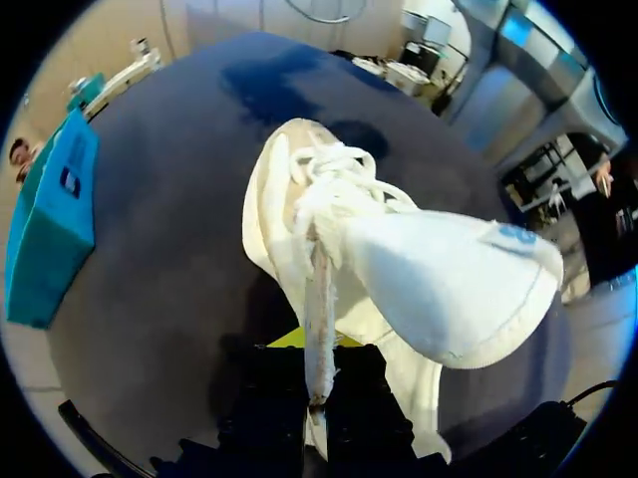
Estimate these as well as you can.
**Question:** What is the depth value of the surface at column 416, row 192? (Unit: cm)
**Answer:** 24.8 cm.

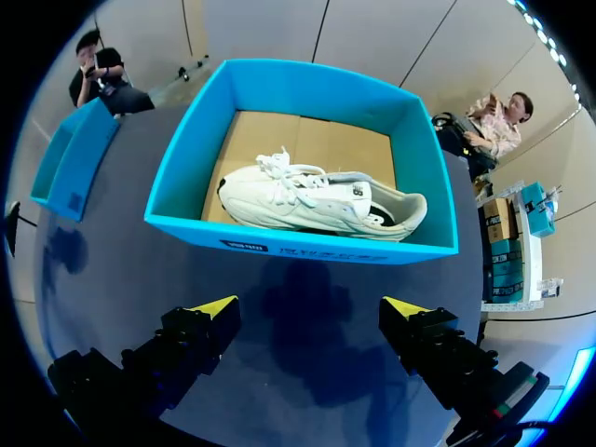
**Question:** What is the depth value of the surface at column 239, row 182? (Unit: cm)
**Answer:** 24.5 cm.

